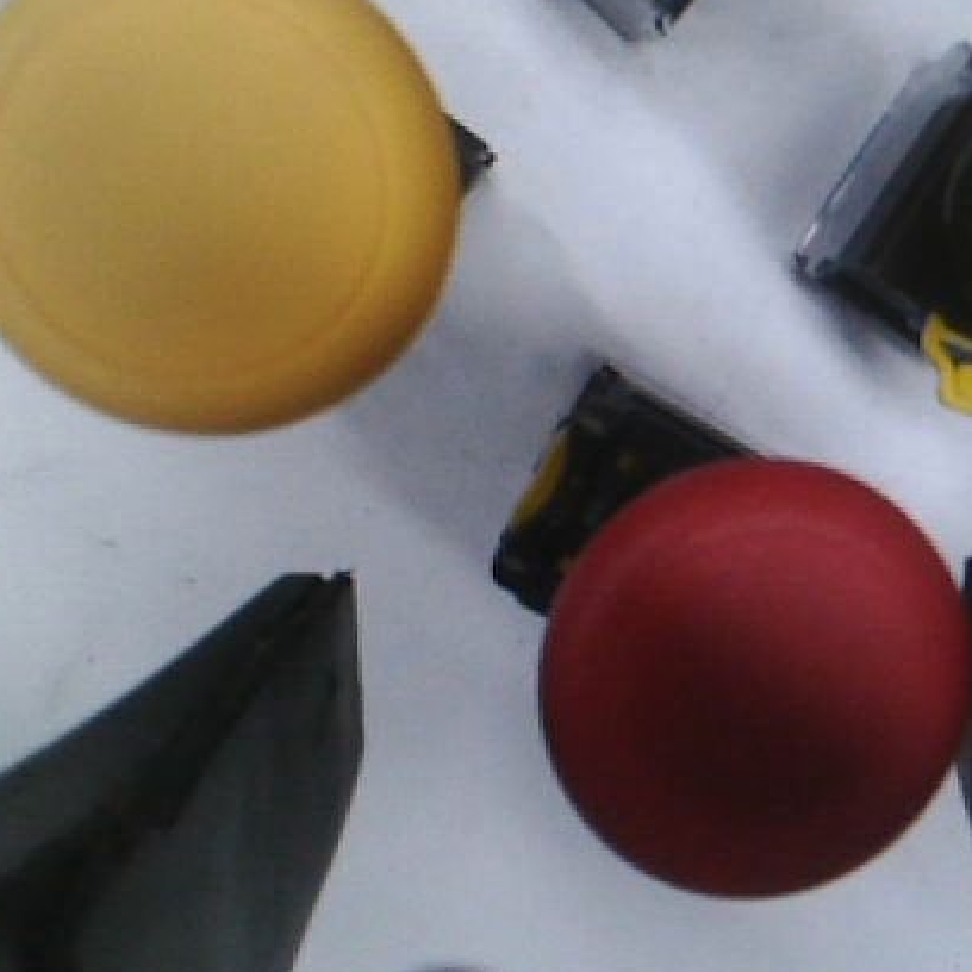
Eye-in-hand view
Q1. For the red button at (758, 670) to be deleted by the crop, which half of the frame should be trimmed off, left or right?
A1. right

Q2. Compared with the yellow button at (203, 172), which side edge of the frame is the red button at (758, 670) closer to, left or right?
A2. right

Q3. Which of the yellow button at (203, 172) or the red button at (758, 670) survives longer if the picture is cropped upward from its bottom?
A3. the yellow button

